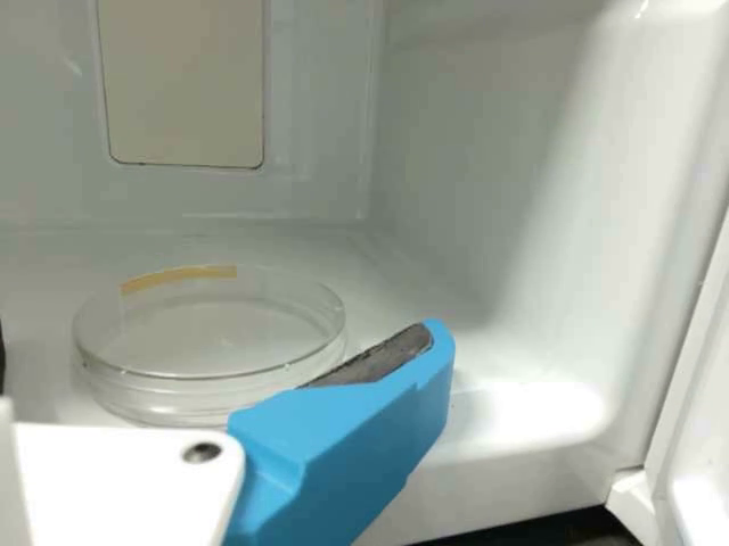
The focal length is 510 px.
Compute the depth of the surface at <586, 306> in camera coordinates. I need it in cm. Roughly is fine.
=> 18 centimeters.
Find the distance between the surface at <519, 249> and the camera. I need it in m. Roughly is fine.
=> 0.22 meters.
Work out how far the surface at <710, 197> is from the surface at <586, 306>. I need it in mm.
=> 52 millimeters.
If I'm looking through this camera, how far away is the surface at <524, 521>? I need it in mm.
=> 177 millimeters.
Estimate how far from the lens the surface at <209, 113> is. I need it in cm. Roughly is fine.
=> 35 centimeters.
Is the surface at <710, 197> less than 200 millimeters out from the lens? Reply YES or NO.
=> YES.
